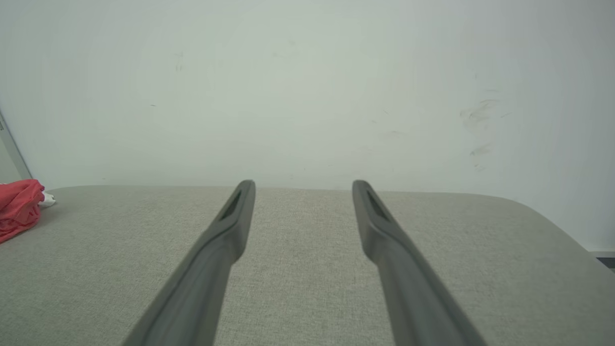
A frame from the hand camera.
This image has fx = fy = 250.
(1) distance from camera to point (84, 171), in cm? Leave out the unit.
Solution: 79.5
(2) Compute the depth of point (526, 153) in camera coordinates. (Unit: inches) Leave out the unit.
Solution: 23.5
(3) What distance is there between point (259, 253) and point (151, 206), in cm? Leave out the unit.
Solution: 26.3
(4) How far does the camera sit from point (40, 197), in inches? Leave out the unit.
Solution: 15.7
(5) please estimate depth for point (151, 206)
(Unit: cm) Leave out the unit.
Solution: 44.3
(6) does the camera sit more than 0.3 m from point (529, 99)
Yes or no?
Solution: yes
